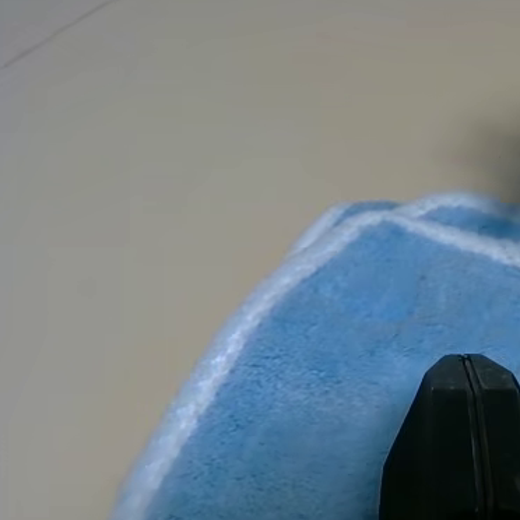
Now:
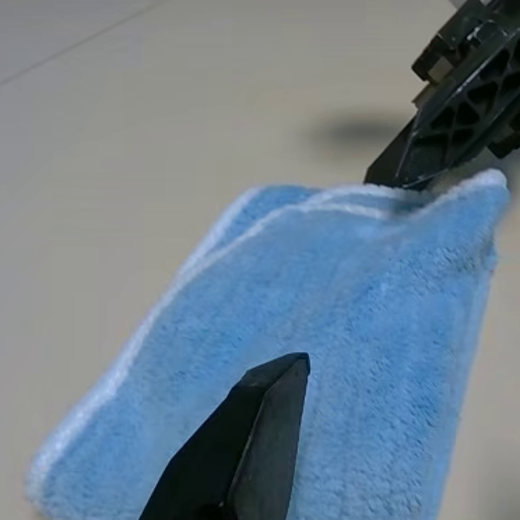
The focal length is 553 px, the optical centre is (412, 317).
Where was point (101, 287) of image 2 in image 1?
[157, 354]
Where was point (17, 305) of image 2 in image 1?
[59, 371]
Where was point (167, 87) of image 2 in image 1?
[237, 53]
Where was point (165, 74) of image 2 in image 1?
[235, 34]
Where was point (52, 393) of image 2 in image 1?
[97, 519]
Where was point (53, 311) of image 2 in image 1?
[101, 385]
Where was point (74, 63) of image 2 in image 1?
[133, 11]
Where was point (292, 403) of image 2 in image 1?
on the gripper
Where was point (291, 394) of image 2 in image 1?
on the gripper
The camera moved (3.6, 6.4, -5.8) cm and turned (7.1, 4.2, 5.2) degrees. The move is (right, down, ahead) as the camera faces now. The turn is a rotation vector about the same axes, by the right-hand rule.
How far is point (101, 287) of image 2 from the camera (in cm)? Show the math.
In image 1: (157, 354)
Lens distortion: small
With the camera's turn undone = (157, 354) rotated by (-7.1, -4.2, -5.2) degrees = (108, 453)
Disparity in y = 453 - 287 = 166 px
Pixels from centre = 453 - 317 = 136 px
Depth = (focal length * move down - pixels from centre * move ahead) / disparity = (553 * 6.4 - 136 * (-5.8)) / 166 = (3539.2 - (-788.8)) / 166 = 4328 / 166 = 26.1 cm
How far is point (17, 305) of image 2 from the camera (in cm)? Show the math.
In image 1: (59, 371)
Lens distortion: too large to triangulate
Estimated depth ≈ 25.2 cm
